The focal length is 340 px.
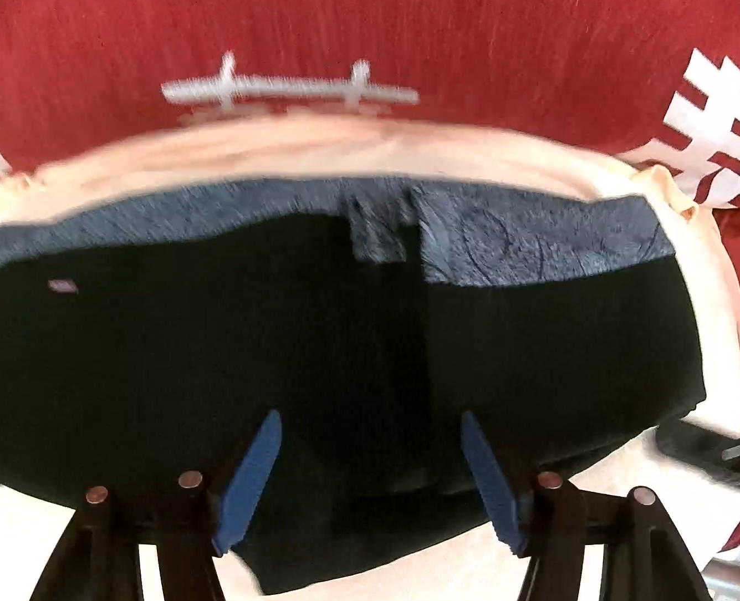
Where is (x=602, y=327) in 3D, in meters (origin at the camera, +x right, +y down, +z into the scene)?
(0.133, 0.014, 0.163)

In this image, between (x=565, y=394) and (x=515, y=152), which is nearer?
(x=565, y=394)

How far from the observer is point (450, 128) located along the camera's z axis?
213mm

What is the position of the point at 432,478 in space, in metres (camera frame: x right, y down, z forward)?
(0.028, 0.078, 0.136)

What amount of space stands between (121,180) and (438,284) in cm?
22.8

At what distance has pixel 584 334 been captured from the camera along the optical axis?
0.524ft

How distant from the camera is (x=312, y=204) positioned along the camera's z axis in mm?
184

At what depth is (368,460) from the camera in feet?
0.443

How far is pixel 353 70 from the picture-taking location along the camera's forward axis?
151mm

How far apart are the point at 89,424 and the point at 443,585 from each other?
20.4cm

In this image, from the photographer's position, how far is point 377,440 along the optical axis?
138 millimetres

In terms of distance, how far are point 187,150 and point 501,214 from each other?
205 millimetres

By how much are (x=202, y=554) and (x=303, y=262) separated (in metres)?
0.140

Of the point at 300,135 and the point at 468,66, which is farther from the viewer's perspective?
the point at 300,135

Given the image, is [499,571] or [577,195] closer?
[499,571]

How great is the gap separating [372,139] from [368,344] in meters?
0.143

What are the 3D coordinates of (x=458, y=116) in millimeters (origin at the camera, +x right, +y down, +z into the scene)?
(57, -121, 196)

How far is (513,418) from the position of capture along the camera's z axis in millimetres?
140

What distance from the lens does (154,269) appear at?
161 millimetres

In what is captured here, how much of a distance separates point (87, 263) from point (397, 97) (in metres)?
0.211

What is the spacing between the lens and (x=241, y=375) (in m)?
0.146
